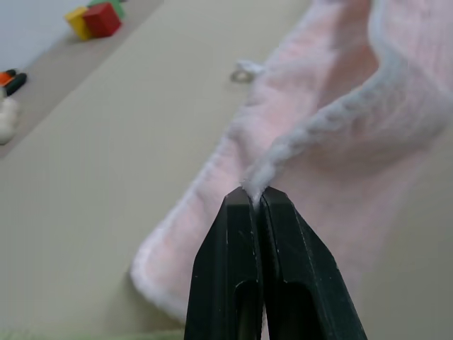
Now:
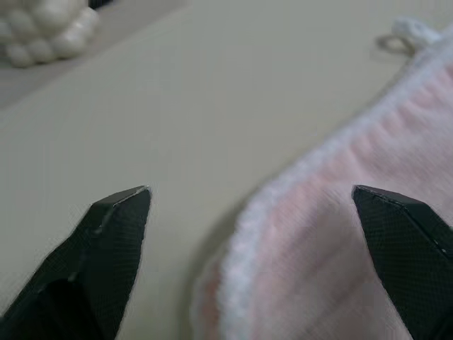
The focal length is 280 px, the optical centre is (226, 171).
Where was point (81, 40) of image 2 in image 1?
[9, 127]
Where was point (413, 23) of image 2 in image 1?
[246, 62]
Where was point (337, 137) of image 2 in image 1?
[209, 153]
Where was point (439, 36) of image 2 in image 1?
[262, 68]
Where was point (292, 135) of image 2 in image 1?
[183, 159]
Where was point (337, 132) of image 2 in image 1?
[208, 149]
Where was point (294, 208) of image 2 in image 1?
[188, 203]
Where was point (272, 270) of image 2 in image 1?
[182, 241]
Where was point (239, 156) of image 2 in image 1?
[153, 183]
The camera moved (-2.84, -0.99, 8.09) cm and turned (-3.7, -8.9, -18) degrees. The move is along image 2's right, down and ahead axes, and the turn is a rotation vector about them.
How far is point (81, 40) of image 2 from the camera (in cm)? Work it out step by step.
Match in image 1: (9, 127)
Lens distortion: small
Corrected for the turn = (9, 127) rotated by (3.7, 8.9, 18) degrees = (92, 60)
Parallax in y = 60 - 40 = 20 px
Pixels from centre = 60 - 171 = -111 px
Depth = (focal length · move down - pixels from centre · move ahead) / parallax = (280 · (-0.99) - (-111) · 8.09) / 20 = (-277.2 - (-897.99)) / 20 = 620.79 / 20 = 31.0 cm
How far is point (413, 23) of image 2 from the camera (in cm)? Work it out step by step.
Match in image 1: (246, 62)
Lens distortion: small
Corrected for the turn = (246, 62) rotated by (3.7, 8.9, 18) degrees = (329, 56)
Parallax in x = 329 - 413 = -84 px
Pixels from centre = 329 - 226 = 103 px
Depth = (focal length · move right - pixels from centre · move ahead) / parallax = (280 · (-2.84) - 103 · 8.09) / (-84) = (-795.2 - 833.27) / (-84) = -1628.47 / (-84) = 19.4 cm
